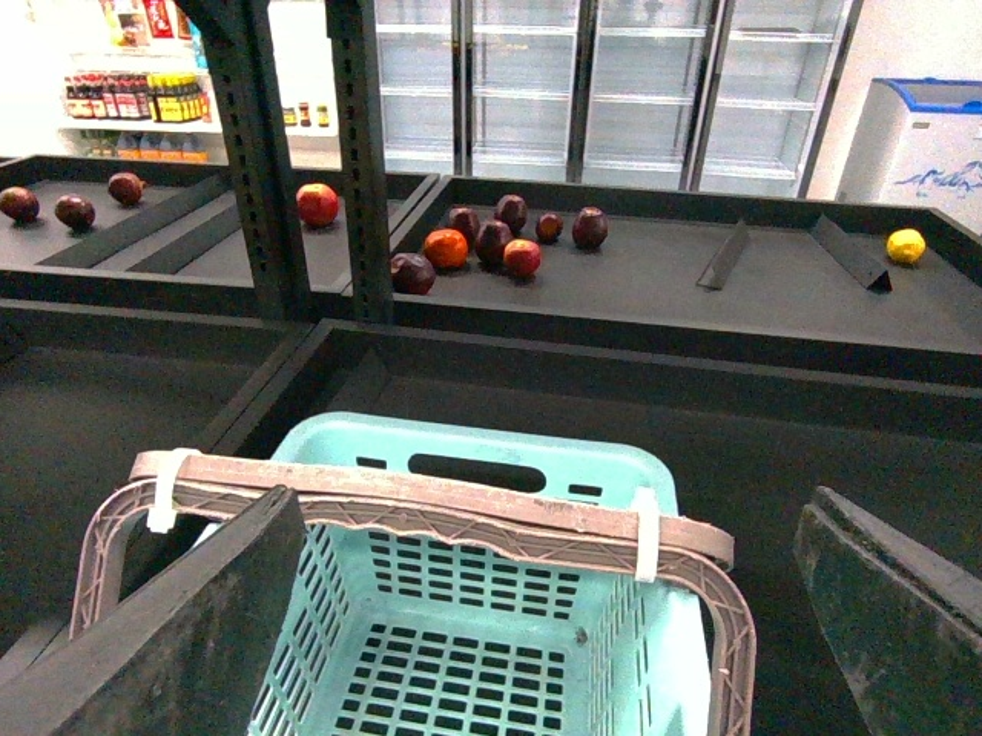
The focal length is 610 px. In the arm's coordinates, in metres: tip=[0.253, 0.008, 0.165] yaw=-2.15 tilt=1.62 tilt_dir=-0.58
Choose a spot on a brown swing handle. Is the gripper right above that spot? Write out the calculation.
Brown swing handle: at (431, 514)
Going straight down, the gripper lands: below the picture
Error right in the picture ≈ -0.029 m
Error up in the picture ≈ 0.120 m
Picture right, in the arm's axes = (cos(yaw), sin(yaw)) = (cos(-2.15), sin(-2.15)) = (-0.547, -0.837)
Picture up, in the arm's axes = (-sin(yaw), cos(yaw)) = (0.837, -0.547)
Move = error right * picture right + error up * picture up = -0.029 * (-0.547, -0.837) + 0.120 * (0.837, -0.547) = (0.116, -0.041) m
Goal = tip + move = (0.253, 0.008) + (0.116, -0.041) = (0.369, -0.033) m
Distance to move = sqrt(0.116^2 + (-0.041)^2) = 0.123 m
Lined up (within 0.02 m)? 0.123 >= 0.02, so no
